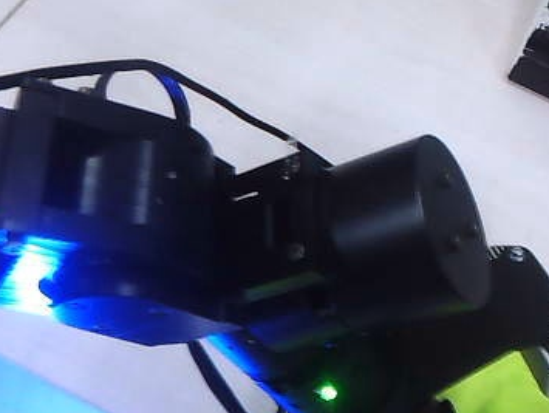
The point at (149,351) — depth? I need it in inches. About 15.8 in
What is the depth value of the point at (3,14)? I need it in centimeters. About 48.4 cm
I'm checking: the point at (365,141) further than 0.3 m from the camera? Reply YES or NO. YES
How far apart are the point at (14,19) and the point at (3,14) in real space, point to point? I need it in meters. About 0.008 m
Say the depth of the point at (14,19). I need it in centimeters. About 48.3 cm
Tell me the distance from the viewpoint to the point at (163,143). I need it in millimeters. About 225 mm
